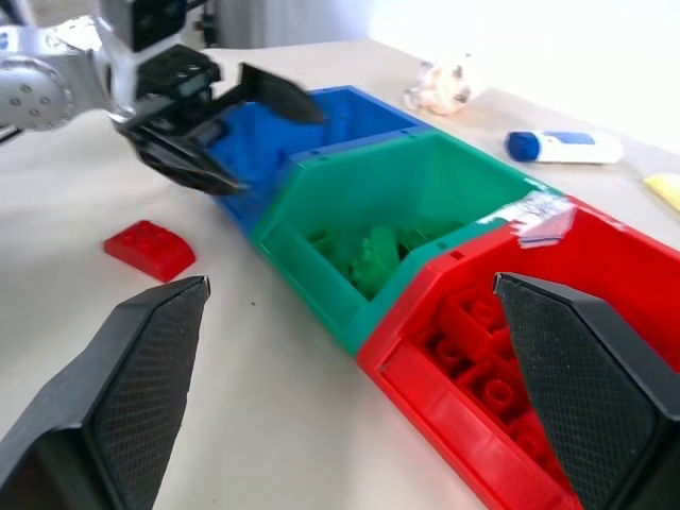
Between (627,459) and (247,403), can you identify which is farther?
(247,403)

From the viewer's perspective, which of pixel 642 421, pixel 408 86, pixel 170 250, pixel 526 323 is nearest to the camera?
pixel 642 421

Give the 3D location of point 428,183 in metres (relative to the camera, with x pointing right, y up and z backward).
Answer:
(0.079, 0.060, -0.355)

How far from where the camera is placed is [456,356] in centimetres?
22.4

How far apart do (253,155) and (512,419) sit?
0.970 feet

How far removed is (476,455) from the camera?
188 millimetres

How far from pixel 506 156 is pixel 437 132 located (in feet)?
0.69

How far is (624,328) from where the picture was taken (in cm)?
7.0

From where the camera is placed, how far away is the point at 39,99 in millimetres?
279

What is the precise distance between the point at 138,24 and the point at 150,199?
181 mm

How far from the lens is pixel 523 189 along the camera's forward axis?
295 millimetres

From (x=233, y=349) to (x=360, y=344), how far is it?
0.08 meters

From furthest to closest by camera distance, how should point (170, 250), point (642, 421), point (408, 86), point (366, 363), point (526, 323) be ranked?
point (408, 86) → point (170, 250) → point (366, 363) → point (526, 323) → point (642, 421)

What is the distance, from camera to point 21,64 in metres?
0.26

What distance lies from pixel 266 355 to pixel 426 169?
0.20 metres

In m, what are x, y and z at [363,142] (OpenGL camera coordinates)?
(0.021, 0.083, -0.312)

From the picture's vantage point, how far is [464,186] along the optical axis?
33.2 cm

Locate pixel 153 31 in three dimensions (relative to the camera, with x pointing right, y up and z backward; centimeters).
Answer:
(-10.0, 12.3, -22.9)

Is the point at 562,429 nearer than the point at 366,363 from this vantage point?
Yes

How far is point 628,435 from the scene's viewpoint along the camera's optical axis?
6.0 cm

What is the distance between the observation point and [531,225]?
0.815 feet

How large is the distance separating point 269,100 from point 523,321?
0.24 meters

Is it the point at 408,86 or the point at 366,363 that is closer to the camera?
the point at 366,363
